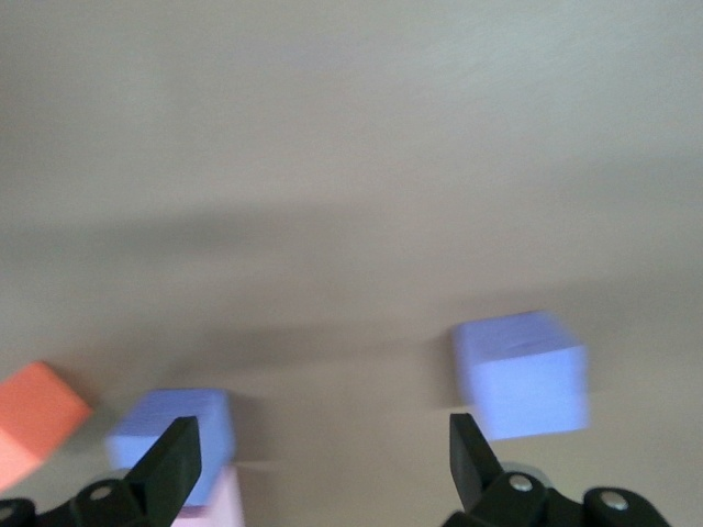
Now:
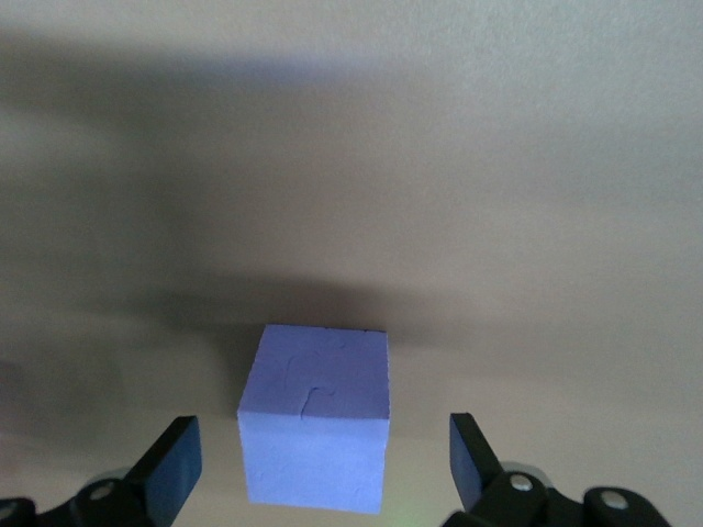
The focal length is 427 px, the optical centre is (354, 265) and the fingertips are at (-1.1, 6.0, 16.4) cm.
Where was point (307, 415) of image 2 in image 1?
[523, 356]
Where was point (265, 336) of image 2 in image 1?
[468, 329]
